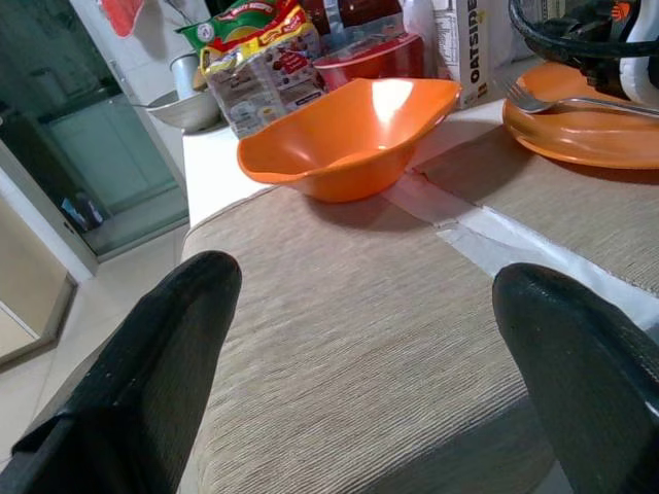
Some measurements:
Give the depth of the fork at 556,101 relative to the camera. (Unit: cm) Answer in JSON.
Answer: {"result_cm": 38.0}
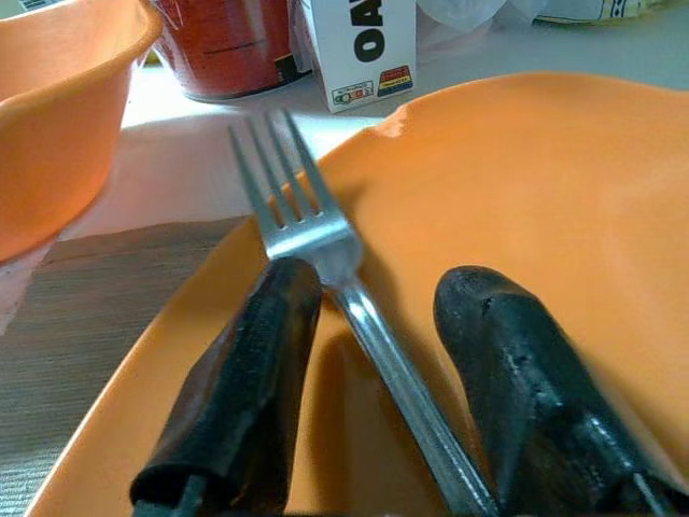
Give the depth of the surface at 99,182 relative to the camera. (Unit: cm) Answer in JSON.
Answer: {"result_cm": 18.3}
